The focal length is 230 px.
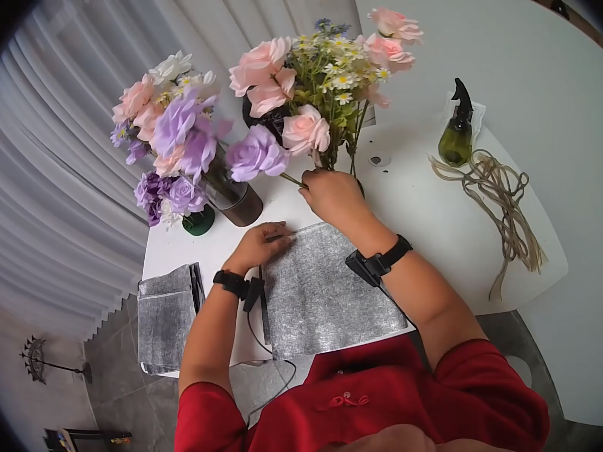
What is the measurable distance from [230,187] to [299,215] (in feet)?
0.591

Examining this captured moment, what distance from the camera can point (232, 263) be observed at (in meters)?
0.421

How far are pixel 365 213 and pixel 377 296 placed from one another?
0.561 feet

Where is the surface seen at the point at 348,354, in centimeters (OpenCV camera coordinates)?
(11.0, 30.3, 47.8)

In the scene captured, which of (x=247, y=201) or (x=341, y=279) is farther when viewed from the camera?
(x=247, y=201)

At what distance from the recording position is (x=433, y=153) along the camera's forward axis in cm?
51.8

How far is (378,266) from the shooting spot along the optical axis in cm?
33.8

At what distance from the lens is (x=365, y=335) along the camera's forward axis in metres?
0.379

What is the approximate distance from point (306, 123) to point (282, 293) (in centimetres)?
32.8

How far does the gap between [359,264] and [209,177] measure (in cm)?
34.1

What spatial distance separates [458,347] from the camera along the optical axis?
8.34 inches

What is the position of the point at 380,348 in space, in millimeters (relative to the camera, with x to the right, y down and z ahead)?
(174, 270, 441)

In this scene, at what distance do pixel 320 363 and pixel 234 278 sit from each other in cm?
32.1

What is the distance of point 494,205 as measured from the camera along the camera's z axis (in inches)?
15.68

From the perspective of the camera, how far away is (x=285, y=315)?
1.432 feet

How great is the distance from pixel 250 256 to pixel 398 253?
0.861 ft

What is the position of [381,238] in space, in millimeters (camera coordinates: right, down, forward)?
(119, 18, 330)

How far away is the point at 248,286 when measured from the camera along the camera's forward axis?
1.434 feet

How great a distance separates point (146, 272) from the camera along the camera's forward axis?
0.641 metres
